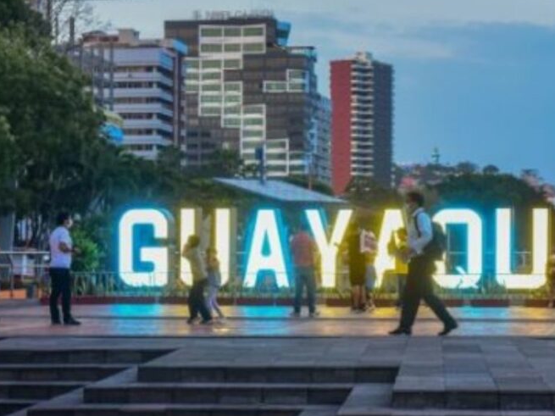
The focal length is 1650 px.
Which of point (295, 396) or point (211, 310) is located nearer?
point (295, 396)

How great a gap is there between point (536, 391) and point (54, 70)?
42589 millimetres

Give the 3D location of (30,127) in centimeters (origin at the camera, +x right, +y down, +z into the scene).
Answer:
(-785, -256, 5290)

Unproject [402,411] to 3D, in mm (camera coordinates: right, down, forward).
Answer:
(915, 1485, 12006)

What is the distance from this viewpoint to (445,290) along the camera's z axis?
35.3m

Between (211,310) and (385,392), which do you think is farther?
(211,310)

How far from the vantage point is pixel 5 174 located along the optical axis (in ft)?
149

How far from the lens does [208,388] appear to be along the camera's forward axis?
14.4m

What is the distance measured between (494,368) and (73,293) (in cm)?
2193

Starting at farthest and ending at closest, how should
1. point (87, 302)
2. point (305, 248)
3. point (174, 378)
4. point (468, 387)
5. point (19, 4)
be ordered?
point (19, 4), point (87, 302), point (305, 248), point (174, 378), point (468, 387)

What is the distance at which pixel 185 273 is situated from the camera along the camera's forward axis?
3580 cm

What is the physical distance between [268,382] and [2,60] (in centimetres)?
3658

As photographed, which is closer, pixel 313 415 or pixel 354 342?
pixel 313 415

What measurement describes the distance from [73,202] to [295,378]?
5290 cm

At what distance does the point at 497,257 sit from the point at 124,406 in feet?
71.0

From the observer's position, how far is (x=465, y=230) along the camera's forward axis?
3488 centimetres

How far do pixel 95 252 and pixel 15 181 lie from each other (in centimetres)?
1382

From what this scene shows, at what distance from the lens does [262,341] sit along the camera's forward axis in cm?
1905

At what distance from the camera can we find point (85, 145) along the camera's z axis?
59748 mm

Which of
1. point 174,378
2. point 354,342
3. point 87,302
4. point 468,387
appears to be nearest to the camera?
point 468,387

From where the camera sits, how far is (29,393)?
1655 cm

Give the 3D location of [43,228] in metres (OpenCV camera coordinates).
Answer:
(-9.48, 0.83, 67.25)

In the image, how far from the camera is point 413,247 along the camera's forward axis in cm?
1886
